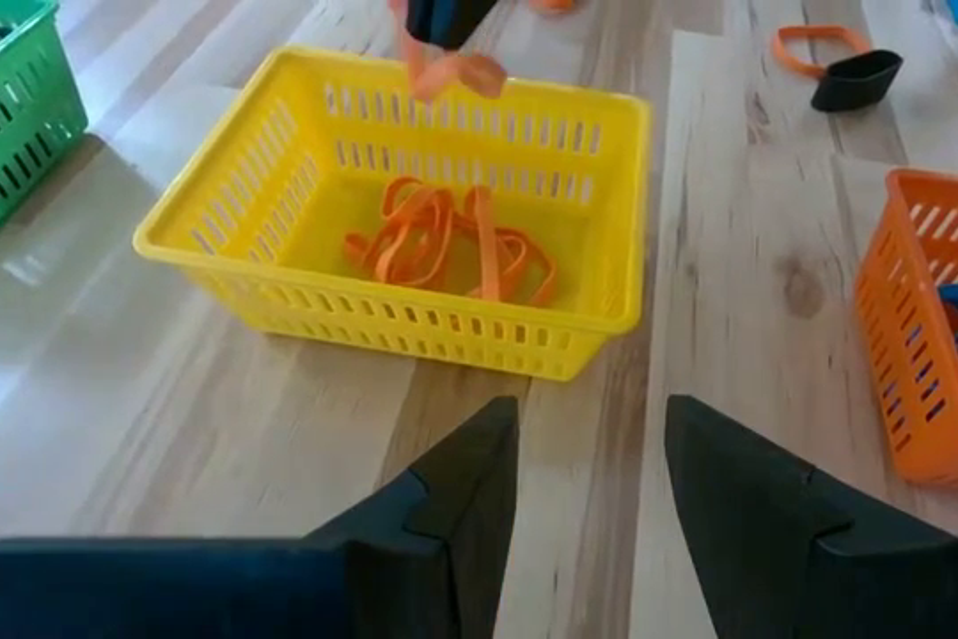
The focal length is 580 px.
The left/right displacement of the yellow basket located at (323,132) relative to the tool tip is 11 cm left.
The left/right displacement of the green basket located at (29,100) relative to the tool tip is 23 cm left.
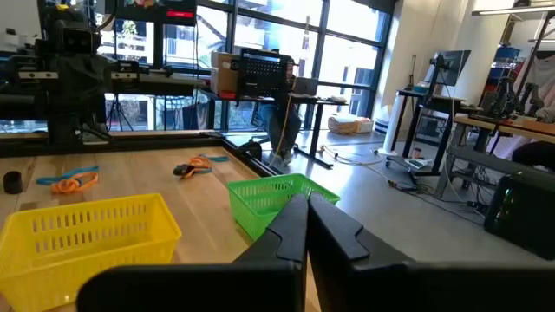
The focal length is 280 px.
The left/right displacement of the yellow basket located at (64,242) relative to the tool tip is 27 cm left.
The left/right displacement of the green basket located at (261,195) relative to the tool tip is 5 cm left.
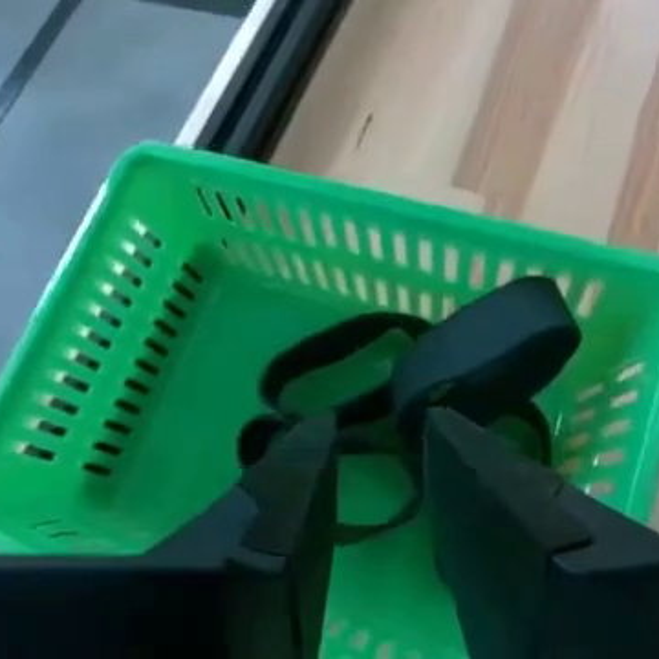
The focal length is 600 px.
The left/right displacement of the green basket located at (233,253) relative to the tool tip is 4 cm left.
